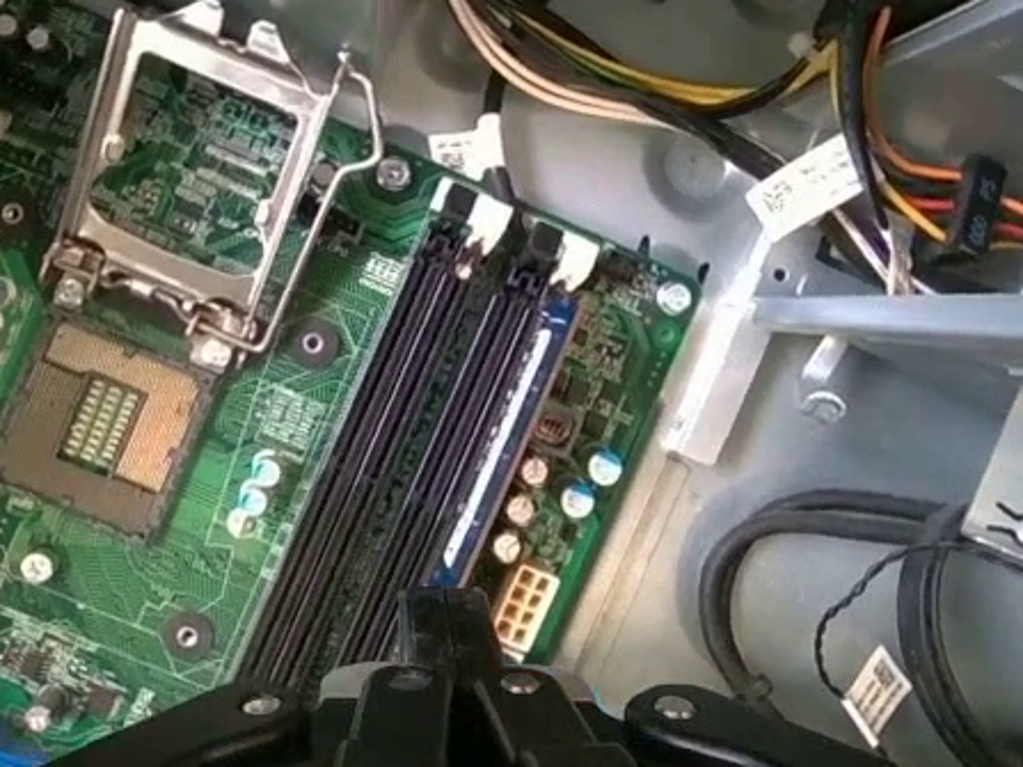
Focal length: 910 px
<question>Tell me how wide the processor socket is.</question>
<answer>Looks like 4.0 cm.</answer>
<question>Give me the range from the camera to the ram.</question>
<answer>Estimated at 19.6 cm.</answer>
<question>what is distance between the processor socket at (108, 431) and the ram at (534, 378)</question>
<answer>Estimated: 9.8 cm.</answer>
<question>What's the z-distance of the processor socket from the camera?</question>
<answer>I'd estimate 20.9 cm.</answer>
